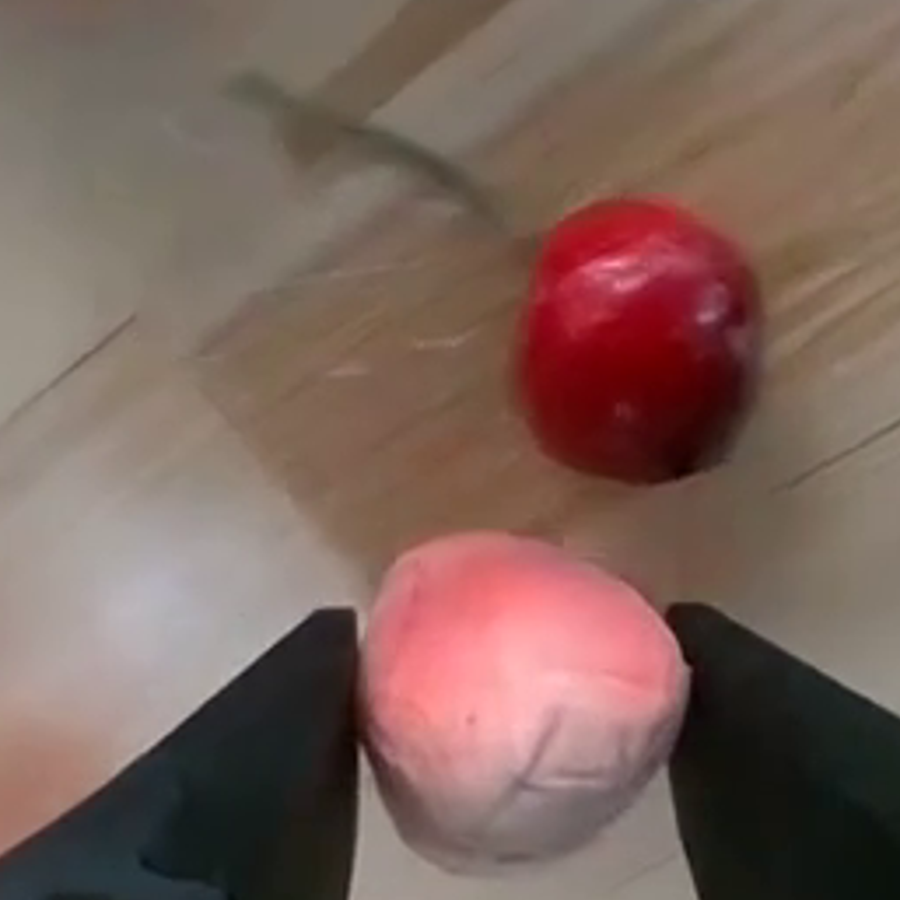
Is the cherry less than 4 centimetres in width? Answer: yes
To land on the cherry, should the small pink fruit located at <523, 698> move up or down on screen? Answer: up
